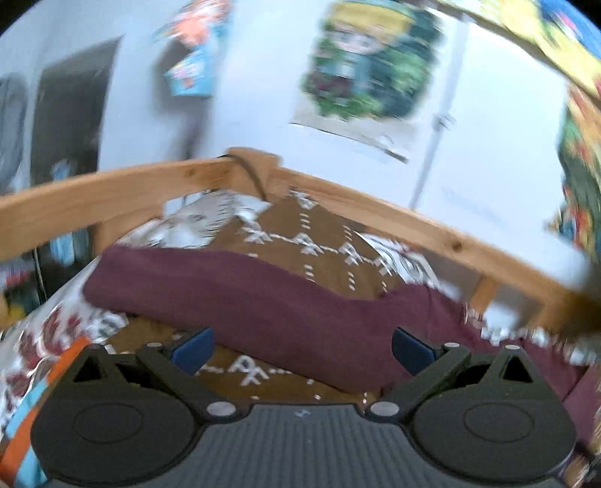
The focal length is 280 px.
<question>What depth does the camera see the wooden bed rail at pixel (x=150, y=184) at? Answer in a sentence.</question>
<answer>The camera is 0.325 m from the wooden bed rail at pixel (x=150, y=184).</answer>
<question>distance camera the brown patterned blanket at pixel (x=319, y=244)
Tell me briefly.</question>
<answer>Close to 0.368 m.</answer>
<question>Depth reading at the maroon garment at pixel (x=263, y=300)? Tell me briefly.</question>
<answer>0.268 m from the camera.</answer>
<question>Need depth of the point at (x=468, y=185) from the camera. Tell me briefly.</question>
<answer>About 0.497 m from the camera.</answer>
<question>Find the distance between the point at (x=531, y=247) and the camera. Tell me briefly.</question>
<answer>Looks like 0.480 m.</answer>
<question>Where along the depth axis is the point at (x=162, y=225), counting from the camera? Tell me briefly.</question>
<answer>Roughly 0.327 m.</answer>
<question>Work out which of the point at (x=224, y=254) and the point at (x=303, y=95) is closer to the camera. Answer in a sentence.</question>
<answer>The point at (x=224, y=254) is nearer.</answer>
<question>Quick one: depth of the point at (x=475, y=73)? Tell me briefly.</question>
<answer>About 0.402 m.</answer>
